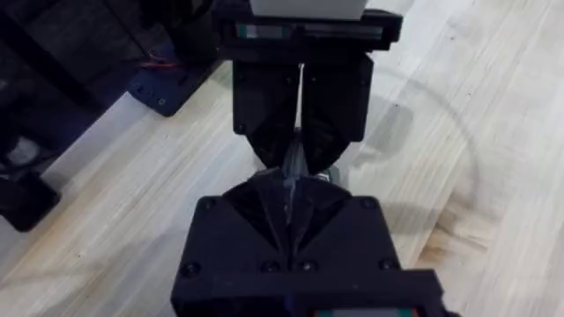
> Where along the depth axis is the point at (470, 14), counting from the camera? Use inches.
15.4 in.
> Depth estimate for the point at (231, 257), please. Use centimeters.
12.4 cm.
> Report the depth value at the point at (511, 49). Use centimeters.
36.5 cm.
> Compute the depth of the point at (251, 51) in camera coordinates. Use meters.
0.177 m.
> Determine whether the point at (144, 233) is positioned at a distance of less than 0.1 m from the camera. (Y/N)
N.
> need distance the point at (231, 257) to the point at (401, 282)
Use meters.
0.061 m.
